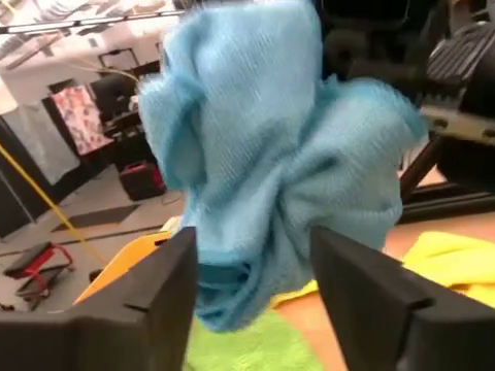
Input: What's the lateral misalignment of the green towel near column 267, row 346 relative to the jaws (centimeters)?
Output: About 4.0 centimeters right, I think.
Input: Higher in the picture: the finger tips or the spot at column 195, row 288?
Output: The finger tips are higher in the picture.
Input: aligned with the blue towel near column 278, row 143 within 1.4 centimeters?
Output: No.
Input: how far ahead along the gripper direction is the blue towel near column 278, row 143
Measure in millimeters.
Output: The blue towel near column 278, row 143: 19 millimeters.
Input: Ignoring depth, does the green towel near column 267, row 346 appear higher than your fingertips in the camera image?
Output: No.
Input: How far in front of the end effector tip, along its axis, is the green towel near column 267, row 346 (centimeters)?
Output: The green towel near column 267, row 346: 20.1 centimeters.
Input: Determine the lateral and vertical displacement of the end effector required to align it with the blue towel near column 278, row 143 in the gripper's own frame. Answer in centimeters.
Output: Shift 0.9 centimeters right and 3.0 centimeters up.
